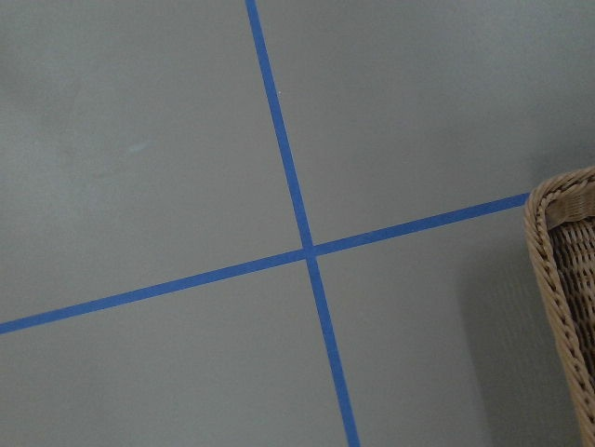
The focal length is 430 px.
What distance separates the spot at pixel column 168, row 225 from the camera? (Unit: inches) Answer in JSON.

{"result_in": 16.6}

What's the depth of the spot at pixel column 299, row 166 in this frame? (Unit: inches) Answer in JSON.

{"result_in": 16.4}

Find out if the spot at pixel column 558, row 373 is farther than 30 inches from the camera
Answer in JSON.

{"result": false}

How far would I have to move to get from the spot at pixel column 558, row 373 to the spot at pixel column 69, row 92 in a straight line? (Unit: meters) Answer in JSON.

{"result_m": 0.540}

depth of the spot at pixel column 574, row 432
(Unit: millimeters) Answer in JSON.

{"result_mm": 363}

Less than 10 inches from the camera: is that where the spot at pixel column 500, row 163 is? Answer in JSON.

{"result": false}

